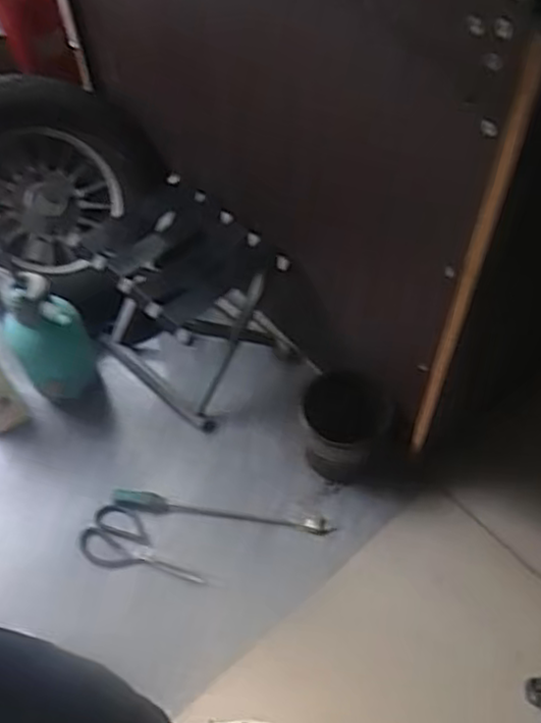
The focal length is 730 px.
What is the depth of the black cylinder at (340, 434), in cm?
137.3
